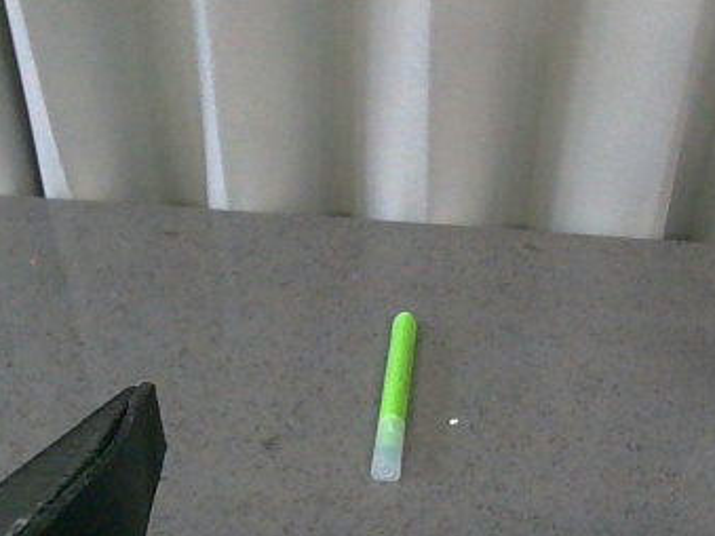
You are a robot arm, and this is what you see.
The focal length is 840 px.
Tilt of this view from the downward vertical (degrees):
58 deg
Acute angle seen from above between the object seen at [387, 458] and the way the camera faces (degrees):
7 deg
